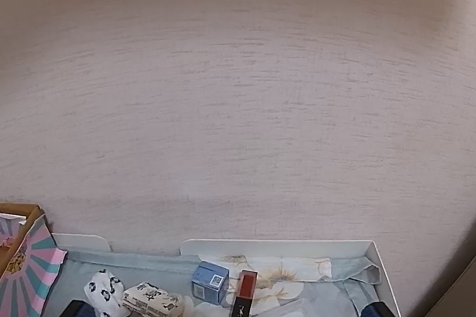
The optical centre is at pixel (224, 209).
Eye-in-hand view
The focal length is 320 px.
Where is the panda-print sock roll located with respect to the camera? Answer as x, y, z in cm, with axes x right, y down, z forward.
(-14.4, 10.0, 35.5)
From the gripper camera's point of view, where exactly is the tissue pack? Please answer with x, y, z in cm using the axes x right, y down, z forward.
(-8.4, 11.2, 35.0)
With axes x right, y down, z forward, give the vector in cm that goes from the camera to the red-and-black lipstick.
(2.1, 11.1, 35.2)
